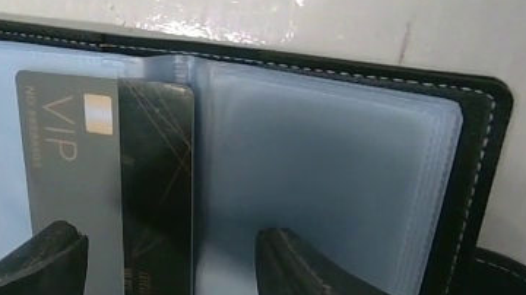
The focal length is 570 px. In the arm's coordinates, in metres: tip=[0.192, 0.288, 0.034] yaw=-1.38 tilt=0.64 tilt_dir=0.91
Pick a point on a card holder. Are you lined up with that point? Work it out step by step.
Card holder: at (355, 155)
Going straight down, the gripper lands at: (190, 227)
Error right in the picture ≈ 0.041 m
Error up in the picture ≈ 0.027 m
Picture right, in the arm's axes = (cos(yaw), sin(yaw)) = (cos(-1.38), sin(-1.38)) = (0.190, -0.982)
Picture up, in the arm's axes = (-sin(yaw), cos(yaw)) = (0.982, 0.190)
Move = error right · picture right + error up · picture up = 0.041 · (0.190, -0.982) + 0.027 · (0.982, 0.190) = (0.034, -0.035) m
Target = tip + move = (0.192, 0.288) + (0.034, -0.035) = (0.226, 0.253) m
Length of the move = √(0.034² + (-0.035)²) = 0.049 m
Lined up (within 0.02 m)? 0.049 ≥ 0.02, so no
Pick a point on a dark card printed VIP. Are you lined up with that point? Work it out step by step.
Dark card printed VIP: at (105, 140)
Going straight down, the gripper lands at: (190, 227)
Error right in the picture ≈ -0.025 m
Error up in the picture ≈ 0.022 m
Picture right, in the arm's axes = (cos(yaw), sin(yaw)) = (cos(-1.38), sin(-1.38)) = (0.190, -0.982)
Picture up, in the arm's axes = (-sin(yaw), cos(yaw)) = (0.982, 0.190)
Move = error right · picture right + error up · picture up = -0.025 · (0.190, -0.982) + 0.022 · (0.982, 0.190) = (0.017, 0.029) m
Target = tip + move = (0.192, 0.288) + (0.017, 0.029) = (0.209, 0.317) m
Length of the move = √(0.017² + 0.029²) = 0.034 m
Lined up (within 0.02 m)? 0.034 ≥ 0.02, so no
